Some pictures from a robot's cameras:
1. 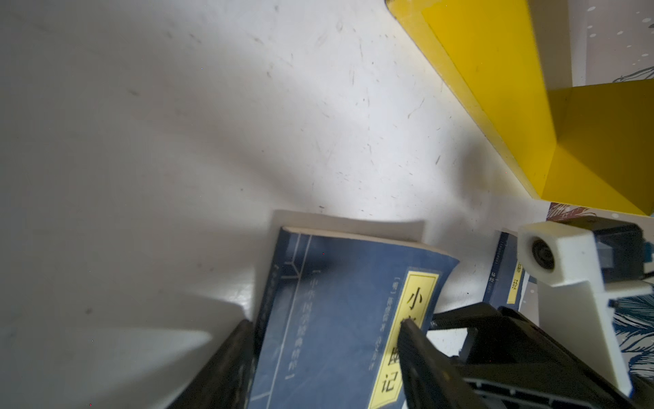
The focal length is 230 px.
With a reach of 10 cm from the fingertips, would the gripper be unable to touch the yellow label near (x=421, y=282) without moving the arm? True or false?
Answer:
false
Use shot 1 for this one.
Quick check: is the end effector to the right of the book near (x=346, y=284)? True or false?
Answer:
false
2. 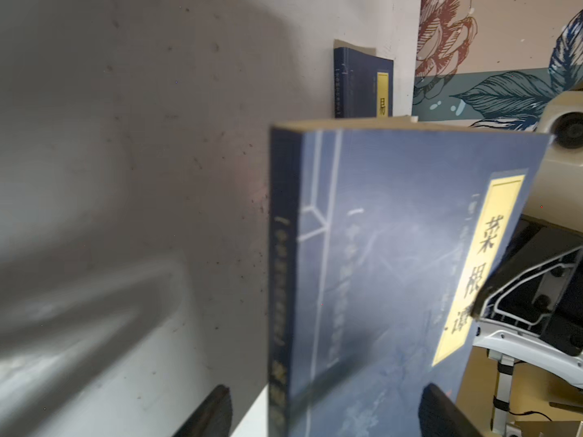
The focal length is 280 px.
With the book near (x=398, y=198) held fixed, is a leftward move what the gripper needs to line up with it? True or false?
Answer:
false
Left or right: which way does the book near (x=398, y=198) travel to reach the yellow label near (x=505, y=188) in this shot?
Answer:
right
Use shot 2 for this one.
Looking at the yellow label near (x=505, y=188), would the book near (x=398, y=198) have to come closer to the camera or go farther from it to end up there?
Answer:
farther
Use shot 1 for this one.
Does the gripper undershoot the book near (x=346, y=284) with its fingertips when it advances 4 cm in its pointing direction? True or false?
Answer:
false
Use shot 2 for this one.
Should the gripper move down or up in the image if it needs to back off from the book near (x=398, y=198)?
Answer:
down
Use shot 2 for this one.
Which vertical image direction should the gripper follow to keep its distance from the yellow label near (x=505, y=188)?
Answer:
down
